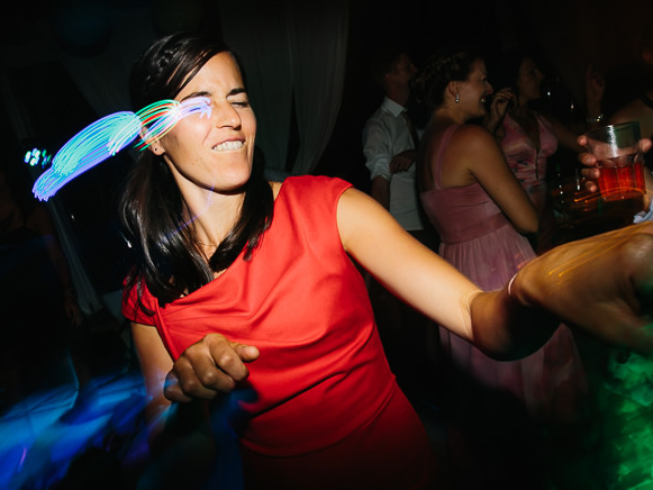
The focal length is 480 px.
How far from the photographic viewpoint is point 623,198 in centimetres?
171

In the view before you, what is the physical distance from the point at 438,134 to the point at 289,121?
4847 millimetres

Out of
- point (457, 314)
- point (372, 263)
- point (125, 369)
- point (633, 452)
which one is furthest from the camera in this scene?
point (125, 369)

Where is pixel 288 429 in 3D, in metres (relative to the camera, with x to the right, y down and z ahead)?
(-0.11, 0.54, 1.41)

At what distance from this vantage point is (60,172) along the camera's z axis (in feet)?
7.03

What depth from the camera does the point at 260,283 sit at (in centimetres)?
145

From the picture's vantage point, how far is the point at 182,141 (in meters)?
1.53

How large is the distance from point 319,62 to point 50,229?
4492mm

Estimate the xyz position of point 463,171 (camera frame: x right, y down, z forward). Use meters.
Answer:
(0.82, -0.44, 2.83)

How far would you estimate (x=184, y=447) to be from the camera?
1.56 meters

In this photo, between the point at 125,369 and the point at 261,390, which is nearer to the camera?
the point at 261,390

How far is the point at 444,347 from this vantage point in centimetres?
308

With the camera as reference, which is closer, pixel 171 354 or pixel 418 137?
pixel 171 354

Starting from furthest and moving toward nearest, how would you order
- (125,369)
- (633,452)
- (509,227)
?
(125,369) → (509,227) → (633,452)

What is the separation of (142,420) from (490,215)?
2223 mm

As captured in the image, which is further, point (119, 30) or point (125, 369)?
point (119, 30)

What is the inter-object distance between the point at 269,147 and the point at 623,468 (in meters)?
6.29

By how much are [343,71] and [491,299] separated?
6732mm

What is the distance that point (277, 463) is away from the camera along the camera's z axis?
143cm

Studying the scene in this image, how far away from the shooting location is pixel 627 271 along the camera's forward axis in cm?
74

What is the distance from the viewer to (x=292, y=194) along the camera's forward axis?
1.56 meters

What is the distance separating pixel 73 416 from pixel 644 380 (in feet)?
8.87

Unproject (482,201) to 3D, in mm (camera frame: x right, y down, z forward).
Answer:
(964, -268, 2911)
